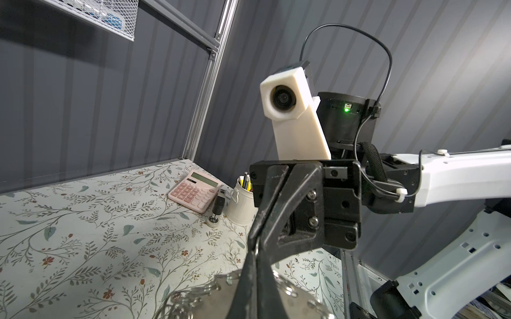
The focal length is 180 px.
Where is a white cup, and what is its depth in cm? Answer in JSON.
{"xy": [242, 210], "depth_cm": 53.7}
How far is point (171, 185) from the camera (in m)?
0.588
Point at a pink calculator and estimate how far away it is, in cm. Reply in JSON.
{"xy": [194, 193], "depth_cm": 56.7}
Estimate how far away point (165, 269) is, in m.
0.354
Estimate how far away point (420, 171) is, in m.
0.236
